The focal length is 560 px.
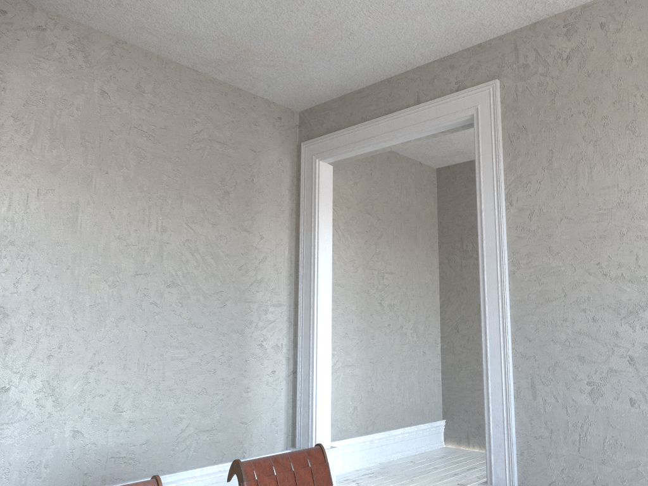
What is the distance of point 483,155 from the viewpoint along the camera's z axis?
12.6 feet

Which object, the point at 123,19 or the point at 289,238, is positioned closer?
the point at 123,19

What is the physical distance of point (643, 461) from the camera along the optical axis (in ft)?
9.83

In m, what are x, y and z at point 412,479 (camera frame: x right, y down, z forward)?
(0.56, 2.06, 4.88)

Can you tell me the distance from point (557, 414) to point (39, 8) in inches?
161

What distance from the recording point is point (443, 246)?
6.76 metres

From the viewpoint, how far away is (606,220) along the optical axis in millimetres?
3279

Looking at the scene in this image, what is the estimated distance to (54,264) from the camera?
137 inches

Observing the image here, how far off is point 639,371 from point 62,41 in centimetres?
405

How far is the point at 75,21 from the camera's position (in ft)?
12.3

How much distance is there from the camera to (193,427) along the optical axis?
407 cm

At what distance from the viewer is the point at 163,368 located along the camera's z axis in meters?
3.95

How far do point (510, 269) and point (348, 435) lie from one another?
254 cm

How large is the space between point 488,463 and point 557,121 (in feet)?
7.26

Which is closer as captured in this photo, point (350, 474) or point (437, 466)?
point (350, 474)

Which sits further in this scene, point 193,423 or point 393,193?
point 393,193

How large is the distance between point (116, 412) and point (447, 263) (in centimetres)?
415

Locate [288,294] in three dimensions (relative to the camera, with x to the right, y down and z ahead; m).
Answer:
(-0.52, 0.45, 4.90)

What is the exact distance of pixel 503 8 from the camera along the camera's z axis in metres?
3.59

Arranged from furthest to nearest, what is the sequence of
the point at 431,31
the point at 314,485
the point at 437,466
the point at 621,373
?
the point at 437,466 → the point at 431,31 → the point at 621,373 → the point at 314,485

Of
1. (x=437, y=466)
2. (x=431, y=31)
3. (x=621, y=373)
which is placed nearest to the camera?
(x=621, y=373)

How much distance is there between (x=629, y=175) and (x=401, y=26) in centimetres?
175

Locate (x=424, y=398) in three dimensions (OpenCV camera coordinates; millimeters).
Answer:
(850, 1742, 6258)
